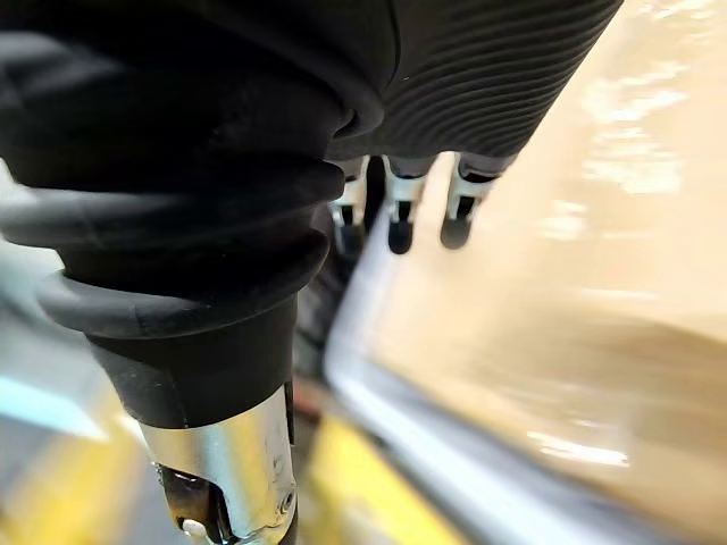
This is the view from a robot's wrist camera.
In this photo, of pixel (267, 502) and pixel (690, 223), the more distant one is pixel (690, 223).
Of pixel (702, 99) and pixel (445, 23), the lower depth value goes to pixel (445, 23).
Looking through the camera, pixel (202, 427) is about 2.6 in away.
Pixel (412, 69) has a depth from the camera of 2.5 in.
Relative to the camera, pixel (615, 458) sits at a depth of 5.2 in.
